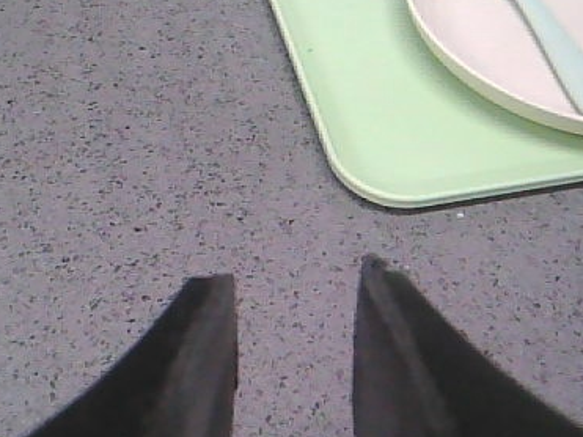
> distance from the surface at 401,194 to the surface at 156,157? Tell me briefly.
Estimated: 11.5 cm.
> distance from the surface at 168,327 to the surface at 308,238? Tell me briefly.
Estimated: 24.0 cm.
> distance from the surface at 148,368 to the surface at 256,247? Tell me briefly.
Estimated: 24.5 cm.
> Which sits closer to the camera, the surface at 140,123 or the surface at 168,327, in this frame? Answer in a sentence.
I'd say the surface at 168,327.
> Depth to the surface at 401,194, please. Tell me briefly.
35.3 cm, roughly.
